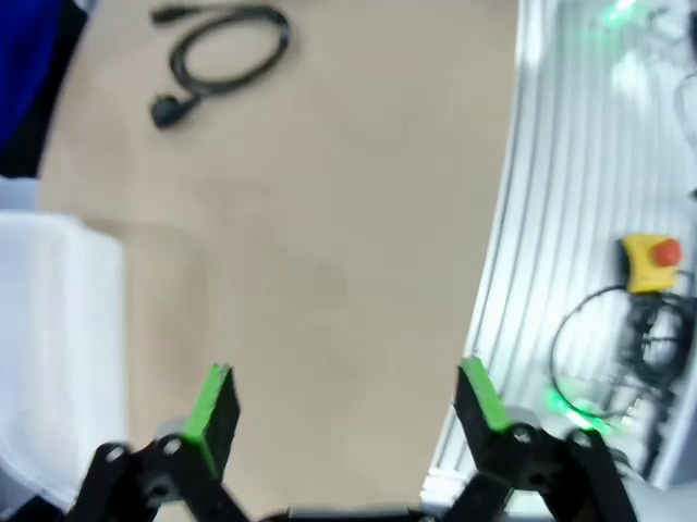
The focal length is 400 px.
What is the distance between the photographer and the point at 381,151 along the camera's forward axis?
1.255 ft

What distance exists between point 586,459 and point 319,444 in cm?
36.1

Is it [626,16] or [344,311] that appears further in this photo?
[626,16]

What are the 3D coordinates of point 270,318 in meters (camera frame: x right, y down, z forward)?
(-0.079, 0.052, 0.399)

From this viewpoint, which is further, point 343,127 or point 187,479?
point 343,127

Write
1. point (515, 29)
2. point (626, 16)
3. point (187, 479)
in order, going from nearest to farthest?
point (187, 479) → point (515, 29) → point (626, 16)

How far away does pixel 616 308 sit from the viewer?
19.53 inches

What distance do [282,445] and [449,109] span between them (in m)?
0.400

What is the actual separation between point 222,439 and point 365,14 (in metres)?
0.435

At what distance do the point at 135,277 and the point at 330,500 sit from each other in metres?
0.342

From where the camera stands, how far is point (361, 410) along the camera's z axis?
15.44 inches

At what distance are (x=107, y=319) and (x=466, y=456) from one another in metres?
0.519

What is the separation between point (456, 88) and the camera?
0.373 meters

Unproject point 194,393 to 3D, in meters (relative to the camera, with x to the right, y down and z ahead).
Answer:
(-0.174, 0.143, 0.411)

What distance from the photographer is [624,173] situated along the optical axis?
49.0 centimetres

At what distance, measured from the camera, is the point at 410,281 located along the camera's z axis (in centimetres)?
38.3

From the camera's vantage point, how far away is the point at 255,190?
397 mm

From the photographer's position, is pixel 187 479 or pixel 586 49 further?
pixel 586 49

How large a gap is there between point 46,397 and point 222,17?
559 mm

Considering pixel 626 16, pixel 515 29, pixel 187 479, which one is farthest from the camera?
pixel 626 16

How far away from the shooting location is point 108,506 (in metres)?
0.066

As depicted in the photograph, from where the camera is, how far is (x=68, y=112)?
0.423 meters

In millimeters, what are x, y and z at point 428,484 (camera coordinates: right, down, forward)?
(125, 335, 538)
